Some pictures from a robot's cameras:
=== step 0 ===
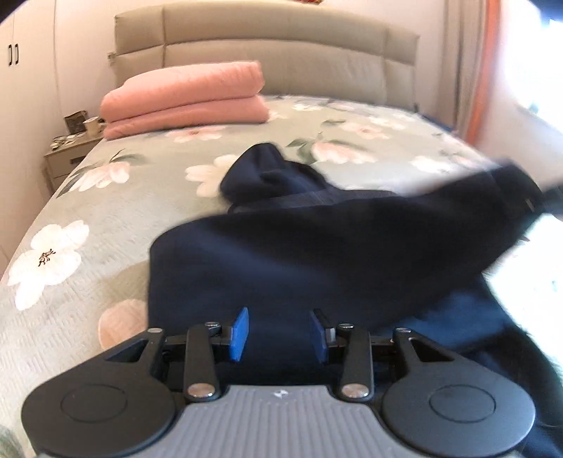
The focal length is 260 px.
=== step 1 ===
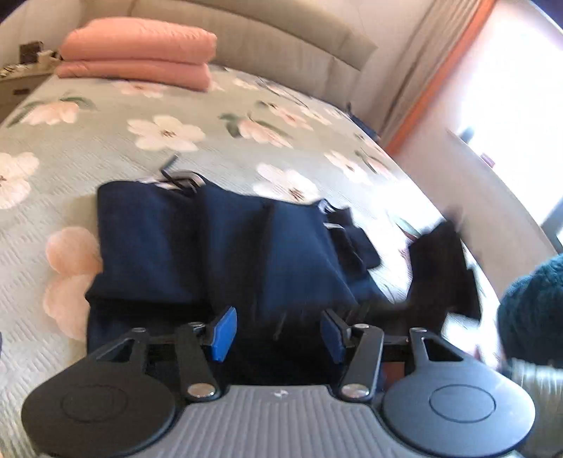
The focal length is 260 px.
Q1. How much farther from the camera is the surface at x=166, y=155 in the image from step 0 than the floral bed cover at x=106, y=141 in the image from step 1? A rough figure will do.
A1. 18 centimetres

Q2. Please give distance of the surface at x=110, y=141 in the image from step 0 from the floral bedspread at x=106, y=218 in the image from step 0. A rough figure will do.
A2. 53 centimetres

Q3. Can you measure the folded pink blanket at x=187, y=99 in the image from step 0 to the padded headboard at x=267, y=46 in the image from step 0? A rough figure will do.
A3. 74 centimetres

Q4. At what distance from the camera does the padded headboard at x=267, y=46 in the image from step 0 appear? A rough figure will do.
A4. 111 centimetres

